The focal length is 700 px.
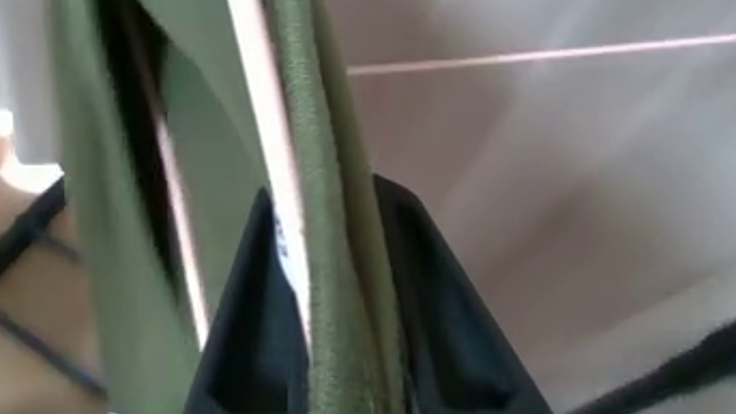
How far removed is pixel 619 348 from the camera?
88.0 cm

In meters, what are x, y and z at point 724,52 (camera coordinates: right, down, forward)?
(0.265, -0.116, 0.565)

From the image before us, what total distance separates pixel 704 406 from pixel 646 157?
326 millimetres

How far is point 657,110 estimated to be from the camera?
62.4 centimetres

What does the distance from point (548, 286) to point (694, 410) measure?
7.96 inches

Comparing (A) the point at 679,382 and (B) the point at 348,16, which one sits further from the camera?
(B) the point at 348,16

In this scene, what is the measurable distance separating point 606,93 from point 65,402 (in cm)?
88.4

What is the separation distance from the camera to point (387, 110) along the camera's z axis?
0.753 metres

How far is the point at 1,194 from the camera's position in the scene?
113.1 cm

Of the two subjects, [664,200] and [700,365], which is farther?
[664,200]

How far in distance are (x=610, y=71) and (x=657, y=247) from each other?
0.213 metres

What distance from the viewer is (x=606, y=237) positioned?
758 mm

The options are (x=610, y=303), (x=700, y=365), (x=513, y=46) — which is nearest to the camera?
(x=700, y=365)

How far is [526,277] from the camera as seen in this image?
862 millimetres

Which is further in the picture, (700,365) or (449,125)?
(449,125)

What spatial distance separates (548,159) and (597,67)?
0.405 ft

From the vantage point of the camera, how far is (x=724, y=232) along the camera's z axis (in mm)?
687

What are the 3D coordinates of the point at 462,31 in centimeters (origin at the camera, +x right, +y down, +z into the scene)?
(8.1, -15.6, 64.2)

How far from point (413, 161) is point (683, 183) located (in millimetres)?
268

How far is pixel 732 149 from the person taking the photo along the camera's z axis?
62.0 cm

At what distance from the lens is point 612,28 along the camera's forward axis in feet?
1.921

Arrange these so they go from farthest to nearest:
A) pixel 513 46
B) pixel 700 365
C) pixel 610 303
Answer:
pixel 610 303
pixel 513 46
pixel 700 365

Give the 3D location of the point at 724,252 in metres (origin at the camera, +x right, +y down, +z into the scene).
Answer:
(0.333, 0.043, 0.705)
